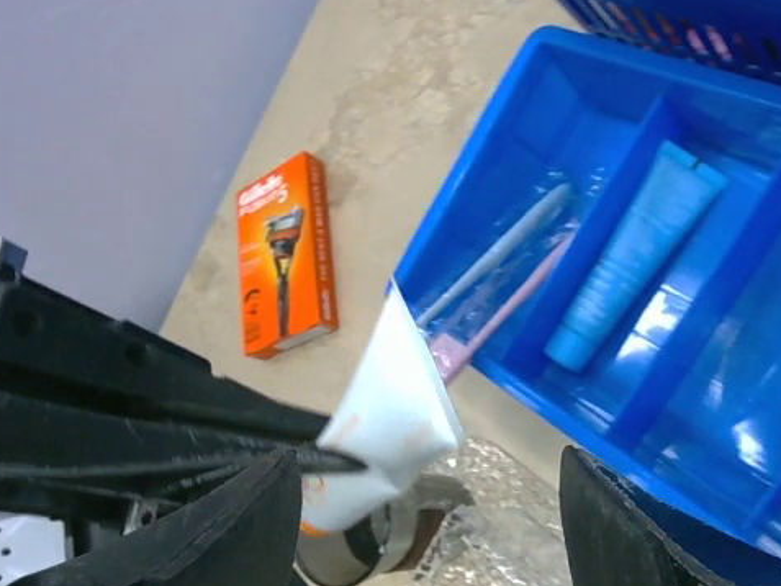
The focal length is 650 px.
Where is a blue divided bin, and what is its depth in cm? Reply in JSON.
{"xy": [765, 390], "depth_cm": 36.1}
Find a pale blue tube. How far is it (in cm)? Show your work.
Position in the image: (680, 185)
Endpoints: (574, 371), (696, 160)
Span in the image = √((696 - 574)² + (371 - 160)²) = 244 px
Real span ≈ 14.8 cm
Distance from the camera = focal length × real span / span in the image = 650 × 14.8 / 244 = 39.4 cm
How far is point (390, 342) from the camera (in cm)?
18.1
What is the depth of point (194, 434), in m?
0.20
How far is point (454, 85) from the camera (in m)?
0.54
